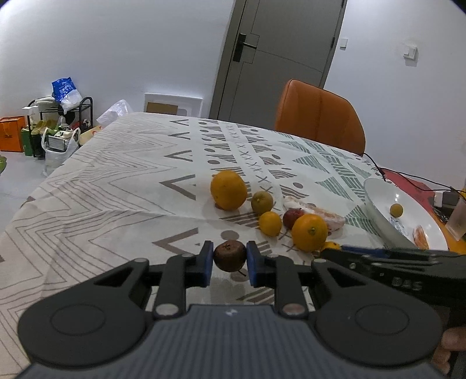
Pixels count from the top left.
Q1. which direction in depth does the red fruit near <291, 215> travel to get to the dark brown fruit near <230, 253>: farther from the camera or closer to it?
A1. Closer.

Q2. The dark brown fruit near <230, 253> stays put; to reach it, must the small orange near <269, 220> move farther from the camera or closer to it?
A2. Closer.

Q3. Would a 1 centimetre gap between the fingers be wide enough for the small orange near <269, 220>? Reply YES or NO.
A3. NO.

